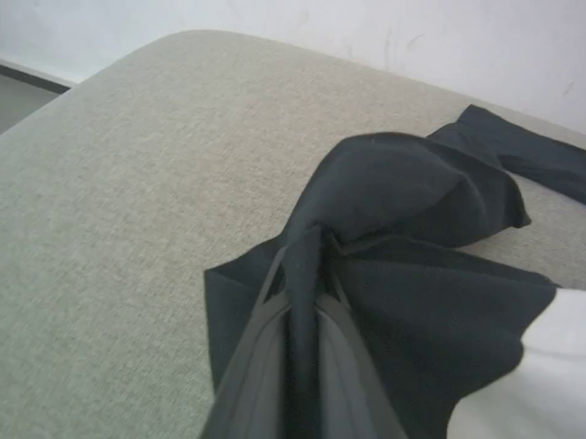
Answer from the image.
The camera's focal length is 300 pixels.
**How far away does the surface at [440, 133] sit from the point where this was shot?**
The depth is 250 millimetres.

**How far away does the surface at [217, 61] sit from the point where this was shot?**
The depth is 343 millimetres.

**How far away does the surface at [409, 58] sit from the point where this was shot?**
The depth is 455 millimetres.

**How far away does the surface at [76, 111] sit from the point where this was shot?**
The depth is 287 millimetres.

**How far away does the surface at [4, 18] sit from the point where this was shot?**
The depth is 815 millimetres.

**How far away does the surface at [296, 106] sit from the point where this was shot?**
The depth is 283 millimetres.

